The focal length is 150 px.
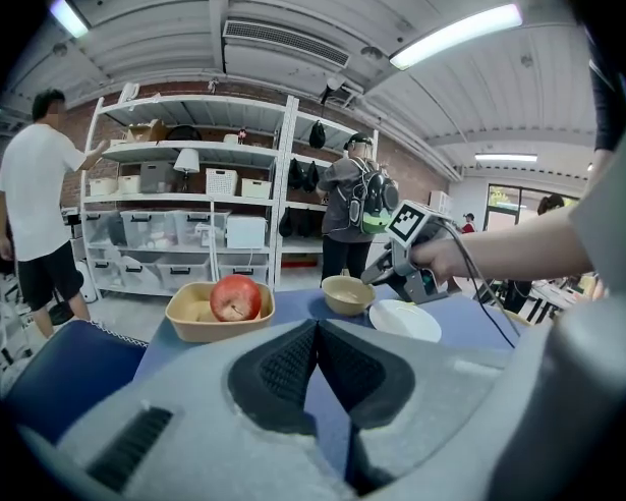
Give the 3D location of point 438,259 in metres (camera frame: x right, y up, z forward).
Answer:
(0.192, -0.014, 0.197)

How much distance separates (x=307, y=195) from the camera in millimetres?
1992

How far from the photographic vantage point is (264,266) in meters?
1.32

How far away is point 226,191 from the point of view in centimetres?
114.5

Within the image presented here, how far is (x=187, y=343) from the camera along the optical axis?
6.73 inches

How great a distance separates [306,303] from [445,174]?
505.6cm

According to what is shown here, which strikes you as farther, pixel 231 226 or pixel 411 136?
pixel 411 136

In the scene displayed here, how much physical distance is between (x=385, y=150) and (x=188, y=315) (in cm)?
320.4

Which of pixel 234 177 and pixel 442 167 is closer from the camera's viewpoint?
pixel 234 177

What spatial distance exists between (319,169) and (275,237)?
2.823 feet

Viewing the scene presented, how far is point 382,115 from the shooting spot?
1.65m

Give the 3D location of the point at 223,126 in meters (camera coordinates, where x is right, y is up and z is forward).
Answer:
(-1.018, 1.387, 1.300)

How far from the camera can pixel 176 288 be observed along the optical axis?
1079mm

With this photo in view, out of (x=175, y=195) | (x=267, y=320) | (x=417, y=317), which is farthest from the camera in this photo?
(x=175, y=195)

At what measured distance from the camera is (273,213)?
127.8cm

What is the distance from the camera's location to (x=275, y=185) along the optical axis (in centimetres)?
121.6

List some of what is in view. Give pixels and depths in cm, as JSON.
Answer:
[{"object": "tan bowl", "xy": [346, 293], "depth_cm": 37.6}, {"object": "white plate", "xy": [404, 320], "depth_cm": 26.9}]

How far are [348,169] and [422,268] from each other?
3.294 ft
